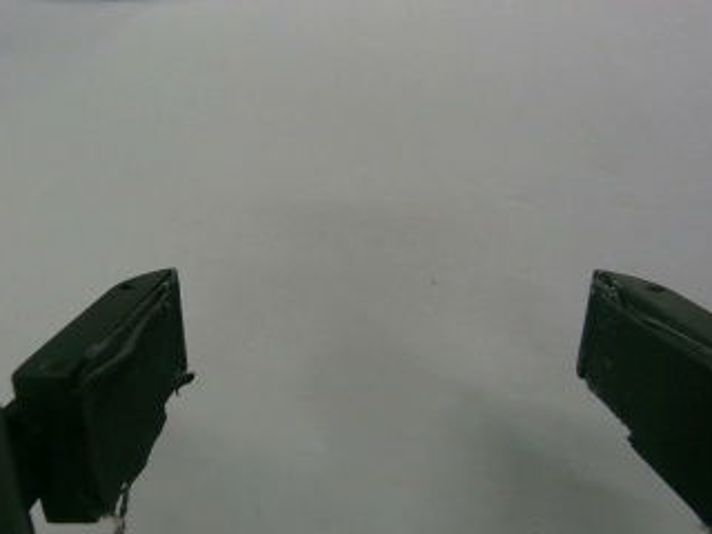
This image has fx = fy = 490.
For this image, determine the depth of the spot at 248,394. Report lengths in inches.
5.1 in
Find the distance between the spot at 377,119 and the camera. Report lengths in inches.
7.8 in
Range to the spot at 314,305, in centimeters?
14.5 cm
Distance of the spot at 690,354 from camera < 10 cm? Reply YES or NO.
YES
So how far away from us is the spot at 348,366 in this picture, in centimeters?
13.3 cm
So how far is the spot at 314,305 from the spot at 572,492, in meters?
0.081 m
